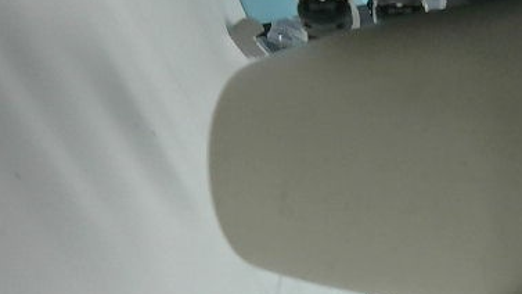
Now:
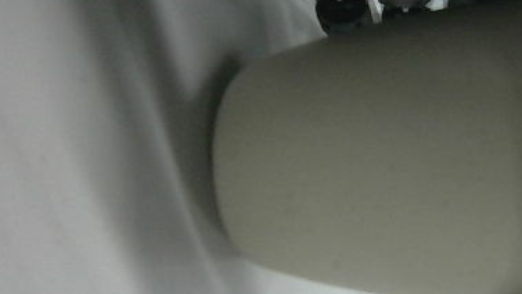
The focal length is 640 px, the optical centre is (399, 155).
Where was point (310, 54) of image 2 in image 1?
moved
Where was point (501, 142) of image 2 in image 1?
moved
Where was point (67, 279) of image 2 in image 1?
out of view
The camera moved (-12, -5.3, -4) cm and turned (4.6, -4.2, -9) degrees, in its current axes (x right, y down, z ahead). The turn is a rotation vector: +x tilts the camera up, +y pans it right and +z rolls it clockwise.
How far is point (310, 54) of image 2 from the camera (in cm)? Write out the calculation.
Match in image 1: it moved, so can't triangulate
Estimated depth ≈ 13.4 cm
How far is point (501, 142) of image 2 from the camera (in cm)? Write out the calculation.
Match in image 1: it moved, so can't triangulate
Estimated depth ≈ 10.4 cm
